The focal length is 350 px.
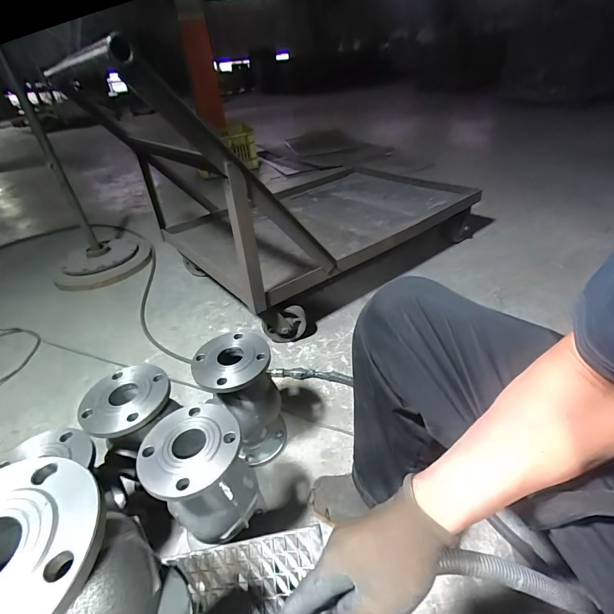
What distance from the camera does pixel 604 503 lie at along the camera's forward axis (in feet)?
0.967

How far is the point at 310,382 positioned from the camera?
0.966m

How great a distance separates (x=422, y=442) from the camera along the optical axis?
1.604 ft

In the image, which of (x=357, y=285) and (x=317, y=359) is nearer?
(x=317, y=359)

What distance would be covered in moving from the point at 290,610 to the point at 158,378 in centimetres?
45.3

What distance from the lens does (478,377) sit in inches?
16.39

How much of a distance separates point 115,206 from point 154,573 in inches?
103.93

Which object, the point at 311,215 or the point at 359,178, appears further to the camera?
the point at 359,178

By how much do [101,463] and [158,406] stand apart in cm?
15.8

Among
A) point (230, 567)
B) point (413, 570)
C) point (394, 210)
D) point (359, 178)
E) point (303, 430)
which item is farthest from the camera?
point (359, 178)

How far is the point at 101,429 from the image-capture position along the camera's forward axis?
575 mm

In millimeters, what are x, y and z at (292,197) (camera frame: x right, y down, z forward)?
(-72, -543, 1720)

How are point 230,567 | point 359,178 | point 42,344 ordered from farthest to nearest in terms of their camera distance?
1. point 359,178
2. point 42,344
3. point 230,567

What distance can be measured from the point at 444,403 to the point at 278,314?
26.02 inches

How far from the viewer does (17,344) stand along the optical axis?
4.059 ft

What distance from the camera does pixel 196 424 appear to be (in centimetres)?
55.6

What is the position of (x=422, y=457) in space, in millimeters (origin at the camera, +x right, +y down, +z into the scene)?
(167, 217, 499)

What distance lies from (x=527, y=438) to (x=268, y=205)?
0.697m

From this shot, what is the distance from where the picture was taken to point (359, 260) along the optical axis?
3.790ft

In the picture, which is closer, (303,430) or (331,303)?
(303,430)

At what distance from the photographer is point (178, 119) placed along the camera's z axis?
0.593m

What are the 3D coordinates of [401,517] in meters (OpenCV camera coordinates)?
(0.082, 0.182, 0.301)

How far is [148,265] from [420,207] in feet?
4.136
